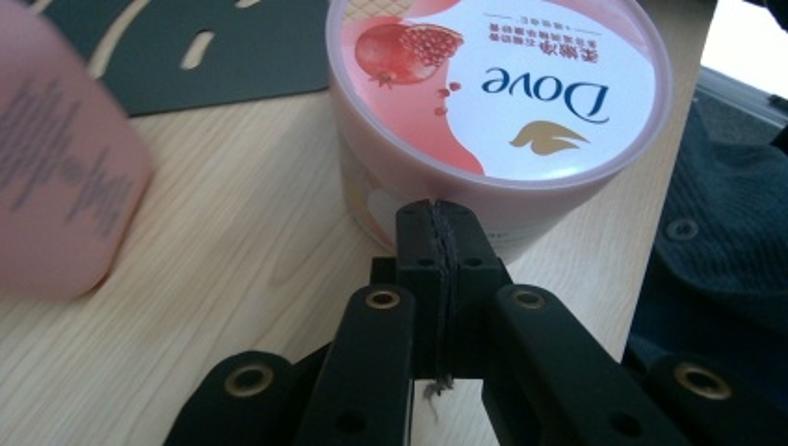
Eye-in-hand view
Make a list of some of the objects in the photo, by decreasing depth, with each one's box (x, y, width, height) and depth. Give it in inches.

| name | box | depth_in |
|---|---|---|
| pink plastic bottle | [0, 0, 151, 299] | 4.7 |
| pink Dove tub | [327, 0, 344, 256] | 3.9 |

